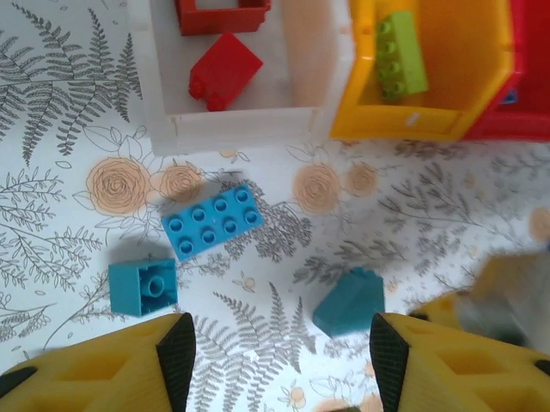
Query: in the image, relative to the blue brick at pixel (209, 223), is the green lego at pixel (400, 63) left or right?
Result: right
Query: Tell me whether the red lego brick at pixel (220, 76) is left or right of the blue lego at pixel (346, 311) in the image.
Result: left
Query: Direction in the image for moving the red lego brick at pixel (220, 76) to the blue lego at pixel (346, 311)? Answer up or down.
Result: down
